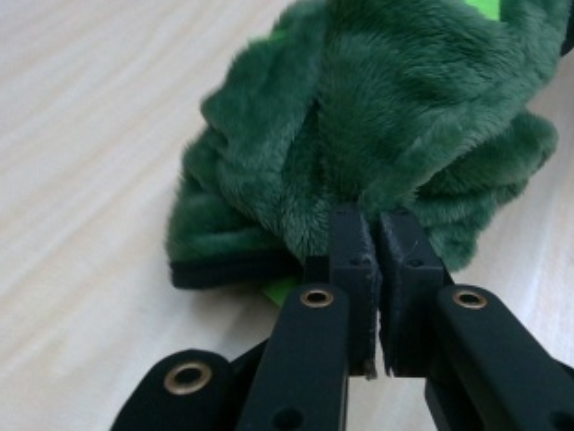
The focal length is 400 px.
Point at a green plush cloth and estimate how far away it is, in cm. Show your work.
Location: (363, 113)
Edges: (201, 138), (554, 138)
Span in the image = 554 − 201 = 353 px
True span ≈ 11.5 cm
Depth = focal length × true span / span in the image = 400 × 11.5 / 353 = 13.0 cm
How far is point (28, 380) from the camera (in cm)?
13.6
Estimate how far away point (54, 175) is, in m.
0.186
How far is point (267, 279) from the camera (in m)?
0.140
